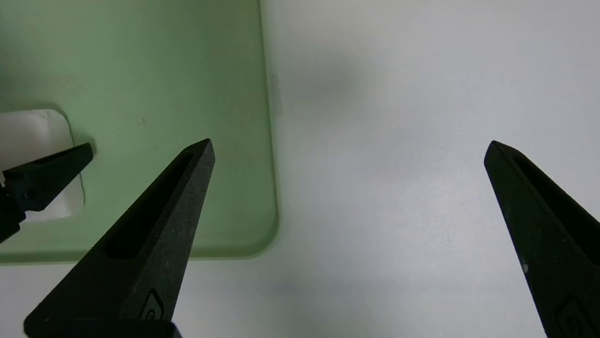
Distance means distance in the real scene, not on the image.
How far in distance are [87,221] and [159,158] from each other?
88mm

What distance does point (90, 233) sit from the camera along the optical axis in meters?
0.312

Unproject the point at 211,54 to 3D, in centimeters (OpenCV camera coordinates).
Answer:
(-6.8, -8.9, 27.7)

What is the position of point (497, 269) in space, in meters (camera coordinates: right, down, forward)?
(0.156, 0.080, 0.271)

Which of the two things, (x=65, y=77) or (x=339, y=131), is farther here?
(x=65, y=77)

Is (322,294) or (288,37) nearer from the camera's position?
(288,37)

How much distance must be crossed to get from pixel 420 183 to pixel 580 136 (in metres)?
0.121

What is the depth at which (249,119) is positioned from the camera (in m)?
0.280

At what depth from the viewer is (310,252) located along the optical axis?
0.290m

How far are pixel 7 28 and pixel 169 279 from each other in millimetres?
325

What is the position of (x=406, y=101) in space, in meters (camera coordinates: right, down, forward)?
(0.081, -0.051, 0.264)

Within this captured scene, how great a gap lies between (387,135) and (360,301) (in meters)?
0.138

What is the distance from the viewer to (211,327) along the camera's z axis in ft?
1.023

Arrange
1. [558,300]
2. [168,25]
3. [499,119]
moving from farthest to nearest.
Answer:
[168,25], [499,119], [558,300]

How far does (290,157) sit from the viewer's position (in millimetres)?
282

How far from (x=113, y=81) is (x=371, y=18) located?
0.209m

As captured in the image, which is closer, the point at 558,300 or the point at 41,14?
the point at 558,300

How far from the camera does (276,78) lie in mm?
274

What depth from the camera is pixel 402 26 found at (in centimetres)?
25.7

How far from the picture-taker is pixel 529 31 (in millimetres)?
246

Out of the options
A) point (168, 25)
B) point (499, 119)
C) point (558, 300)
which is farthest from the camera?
point (168, 25)

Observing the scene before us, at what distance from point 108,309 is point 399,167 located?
237 mm

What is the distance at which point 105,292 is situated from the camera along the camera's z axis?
67 millimetres
